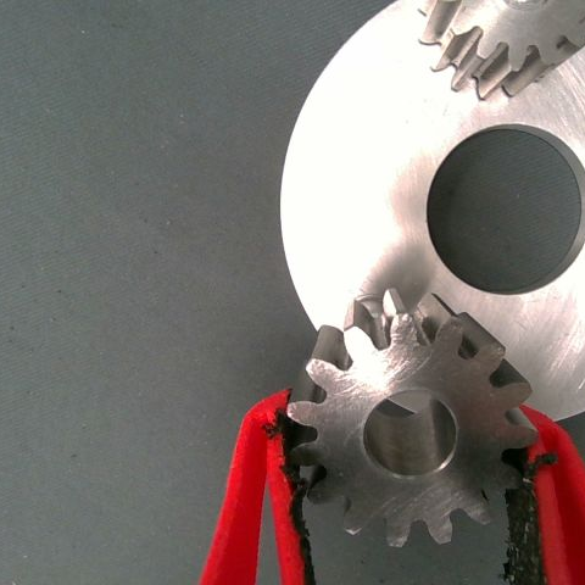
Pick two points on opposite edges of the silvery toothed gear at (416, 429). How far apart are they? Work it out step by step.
Real size ≈ 3.8 cm
Edges: (317, 346), (487, 490)
Size in pixels = √((487 − 317)² + (490 − 346)²) = 223 px
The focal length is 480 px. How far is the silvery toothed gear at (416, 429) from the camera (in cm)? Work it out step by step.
Depth = focal length × real size ÷ size in pixels = 480 × 3.8 ÷ 223 = 8.2 cm
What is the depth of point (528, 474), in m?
0.077
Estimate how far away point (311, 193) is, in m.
0.135
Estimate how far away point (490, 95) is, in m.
0.131
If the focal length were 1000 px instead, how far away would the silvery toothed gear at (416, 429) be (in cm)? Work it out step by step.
Depth = focal length × real size ÷ size in pixels = 1000 × 3.8 ÷ 223 = 17.0 cm
